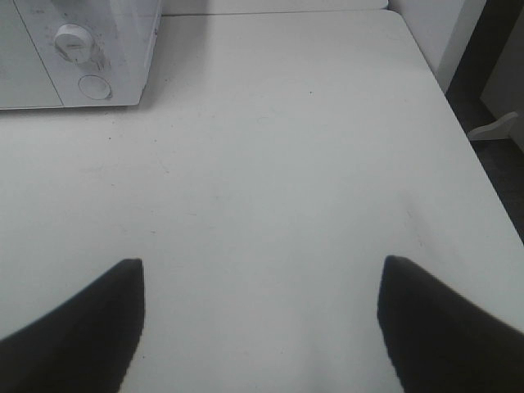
For alignment with the round button at <93, 86>, would you move the gripper left or right? Answer in a sentence.
To grasp the round button at <93, 86>, the jaws have to slide left.

Along the approach direction, how far is the microwave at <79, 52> past the fingertips? Use metres. Answer in a sentence.
The forward offset of the microwave from the gripper's fingertips along the gripper's axis is 0.361 m.

After going 0.2 m forward, am I still short of the round button at <93, 86>?
yes

what's the side-to-side gap from the fingers to the microwave
Use metres. Answer in a sentence.
The sideways correction needed to align the end effector with the microwave is 0.187 m left.

Robot, how far up or down in your own frame do you need to shift to line up with the microwave? Use metres. Answer in a sentence.
Viewed through the wrist-mounted camera, the microwave is displaced vertically from the gripper's boresight by 0.042 m up.

